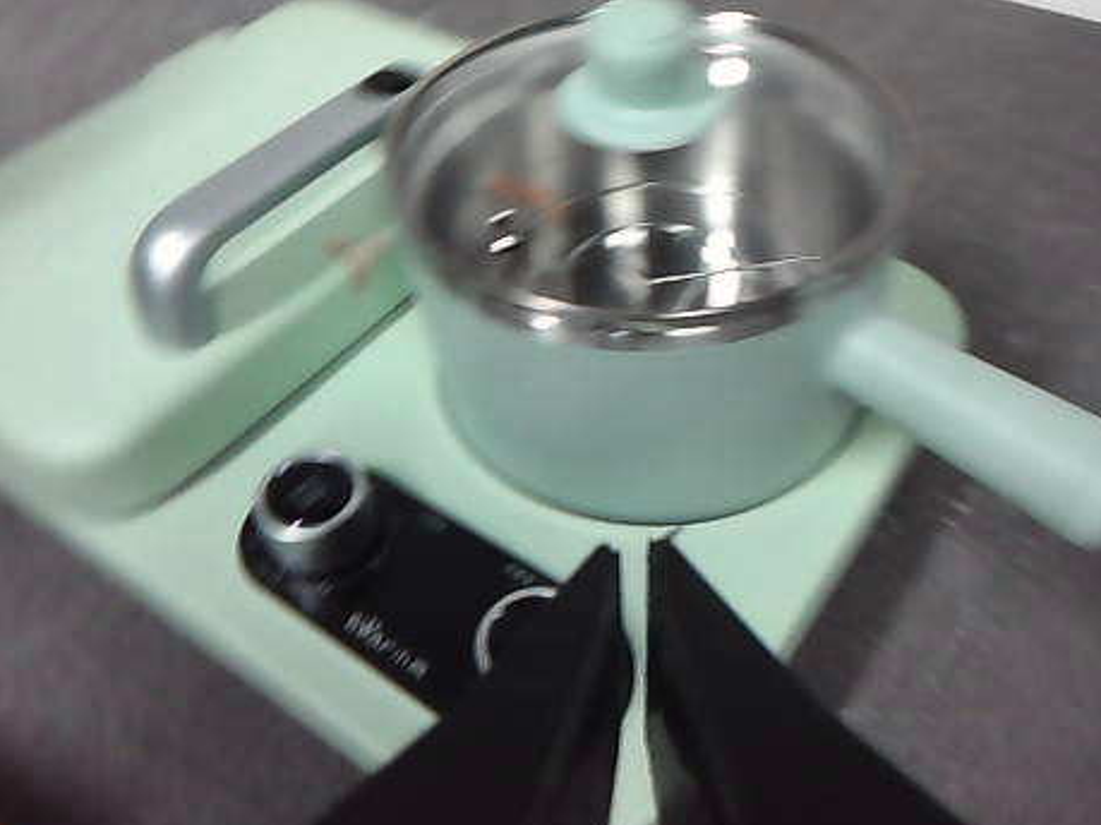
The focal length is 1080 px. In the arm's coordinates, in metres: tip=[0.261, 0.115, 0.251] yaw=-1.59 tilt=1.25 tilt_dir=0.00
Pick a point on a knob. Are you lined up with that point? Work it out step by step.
Knob: pixel (317, 521)
Going straight down, the gripper lands: below the picture
Gap right in the picture ≈ -0.096 m
Gap up in the picture ≈ 0.127 m
Picture right, in the arm's axes = (cos(yaw), sin(yaw)) = (cos(-1.59), sin(-1.59)) = (-0.019, -1.000)
Picture up, in the arm's axes = (-sin(yaw), cos(yaw)) = (1.000, -0.019)
Move = gap right · picture right + gap up · picture up = -0.096 · (-0.019, -1.000) + 0.127 · (1.000, -0.019) = (0.129, 0.094) m
Goal = tip + move = (0.261, 0.115) + (0.129, 0.094) = (0.390, 0.209) m
Distance to move = √(0.129² + 0.094²) = 0.160 m
Lined up (within 0.02 m)? 0.160 ≥ 0.02, so no
